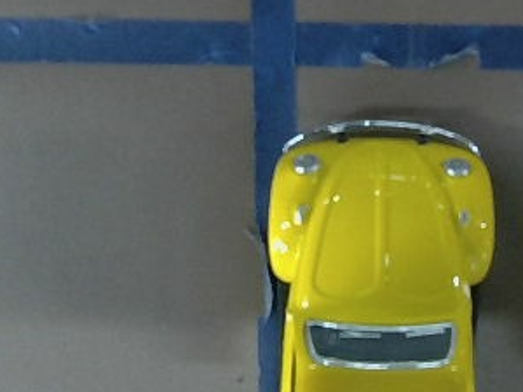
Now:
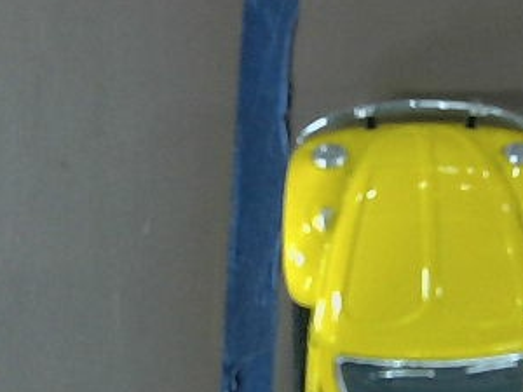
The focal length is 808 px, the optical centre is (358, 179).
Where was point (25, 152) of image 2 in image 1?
out of view
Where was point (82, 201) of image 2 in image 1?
out of view
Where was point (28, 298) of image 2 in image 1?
out of view
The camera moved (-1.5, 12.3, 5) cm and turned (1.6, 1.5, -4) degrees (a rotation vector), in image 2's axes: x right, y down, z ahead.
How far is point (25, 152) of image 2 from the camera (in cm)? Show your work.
Match in image 1: out of view, so can't triangulate
Depth ≈ 15.4 cm
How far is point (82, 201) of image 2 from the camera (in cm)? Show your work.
Match in image 1: out of view, so can't triangulate
Depth ≈ 15.5 cm
